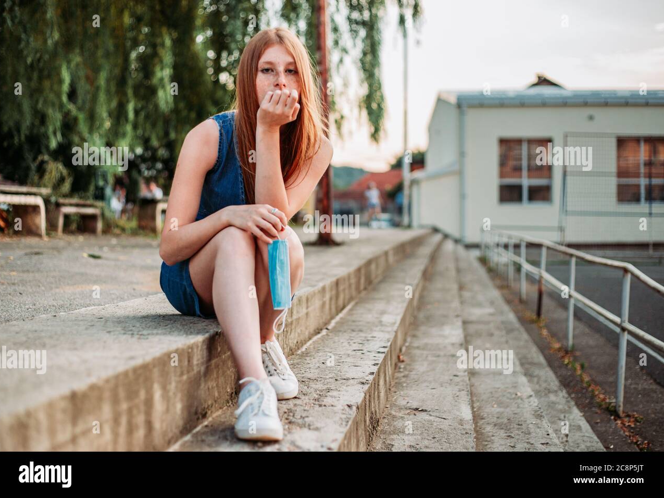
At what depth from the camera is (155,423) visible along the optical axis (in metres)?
1.48

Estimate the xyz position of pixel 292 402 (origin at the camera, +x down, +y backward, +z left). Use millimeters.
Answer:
(542, -1969, 138)

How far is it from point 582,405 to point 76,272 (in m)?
3.81

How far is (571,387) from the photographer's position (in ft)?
13.1

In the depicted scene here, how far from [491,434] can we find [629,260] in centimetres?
1049

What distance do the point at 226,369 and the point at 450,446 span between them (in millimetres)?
957

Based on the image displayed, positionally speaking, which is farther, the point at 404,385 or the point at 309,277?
the point at 309,277

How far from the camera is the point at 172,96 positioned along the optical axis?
351 inches

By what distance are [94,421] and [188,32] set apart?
26.8ft

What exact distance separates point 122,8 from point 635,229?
14022 millimetres

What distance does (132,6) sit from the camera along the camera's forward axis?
26.3 ft

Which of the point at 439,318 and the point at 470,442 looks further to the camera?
the point at 439,318

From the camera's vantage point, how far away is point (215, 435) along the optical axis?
167 cm

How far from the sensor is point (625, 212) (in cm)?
1403

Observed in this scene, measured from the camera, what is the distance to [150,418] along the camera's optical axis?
1458mm

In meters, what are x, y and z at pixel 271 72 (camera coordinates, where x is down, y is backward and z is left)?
(-0.69, -2.19, 0.24)

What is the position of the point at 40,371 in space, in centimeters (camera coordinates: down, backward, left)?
(28, -130, 68)

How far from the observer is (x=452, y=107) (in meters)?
20.7

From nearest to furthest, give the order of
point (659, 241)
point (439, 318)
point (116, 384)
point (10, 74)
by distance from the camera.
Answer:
1. point (116, 384)
2. point (439, 318)
3. point (10, 74)
4. point (659, 241)

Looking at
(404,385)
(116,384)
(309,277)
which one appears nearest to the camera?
(116,384)

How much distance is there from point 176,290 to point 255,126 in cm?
71

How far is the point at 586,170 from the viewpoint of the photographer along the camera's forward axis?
51.8 ft

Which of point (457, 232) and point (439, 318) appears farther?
point (457, 232)
